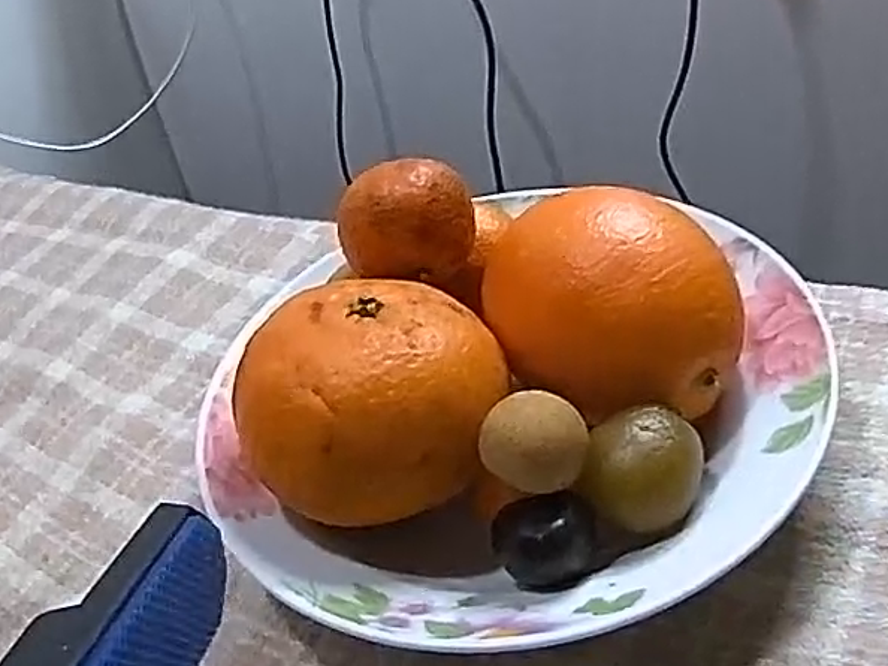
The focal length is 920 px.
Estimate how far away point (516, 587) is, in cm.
20.9
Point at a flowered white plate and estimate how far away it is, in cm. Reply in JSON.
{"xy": [767, 428], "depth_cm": 23.4}
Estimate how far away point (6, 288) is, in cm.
37.6
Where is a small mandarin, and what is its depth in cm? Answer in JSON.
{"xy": [408, 219], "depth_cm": 24.9}
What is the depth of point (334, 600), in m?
0.195
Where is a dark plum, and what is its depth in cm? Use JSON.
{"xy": [550, 541], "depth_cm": 20.1}
